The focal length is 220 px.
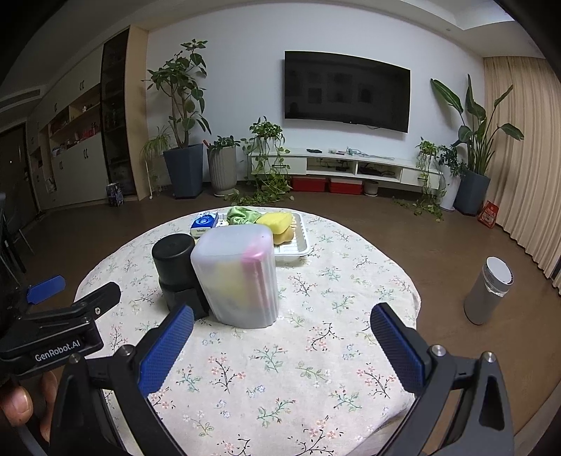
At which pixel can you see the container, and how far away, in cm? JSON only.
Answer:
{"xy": [238, 275], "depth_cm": 25.0}

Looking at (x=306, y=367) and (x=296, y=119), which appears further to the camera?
(x=296, y=119)

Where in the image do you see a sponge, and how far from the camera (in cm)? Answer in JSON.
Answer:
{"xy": [275, 222], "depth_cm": 45.6}

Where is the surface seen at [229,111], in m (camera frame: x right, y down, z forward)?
(-0.533, -1.357, 1.869)

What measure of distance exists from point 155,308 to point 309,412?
0.291 metres

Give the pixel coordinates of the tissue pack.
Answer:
[204, 225]

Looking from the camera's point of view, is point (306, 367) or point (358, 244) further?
point (358, 244)

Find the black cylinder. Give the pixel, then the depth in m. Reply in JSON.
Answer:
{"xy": [175, 270], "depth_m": 0.268}

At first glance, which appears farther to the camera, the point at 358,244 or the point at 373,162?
the point at 373,162

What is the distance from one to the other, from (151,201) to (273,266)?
7.730 ft

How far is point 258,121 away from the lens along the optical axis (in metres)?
1.924

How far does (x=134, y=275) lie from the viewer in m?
0.382

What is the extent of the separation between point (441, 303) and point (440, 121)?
2121 mm

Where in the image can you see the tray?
[293, 248]

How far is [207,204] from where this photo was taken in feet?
6.166

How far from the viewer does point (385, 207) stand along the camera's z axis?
1.846m

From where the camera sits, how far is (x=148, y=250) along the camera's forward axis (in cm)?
46.1

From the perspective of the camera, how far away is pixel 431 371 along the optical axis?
5.4cm

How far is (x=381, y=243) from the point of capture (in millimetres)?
1339

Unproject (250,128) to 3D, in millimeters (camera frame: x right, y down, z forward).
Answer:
(-282, -1082, 1797)

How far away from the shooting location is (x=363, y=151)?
2.017 metres

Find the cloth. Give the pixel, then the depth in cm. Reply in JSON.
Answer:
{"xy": [242, 215], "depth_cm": 47.1}

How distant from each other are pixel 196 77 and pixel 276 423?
264.0cm
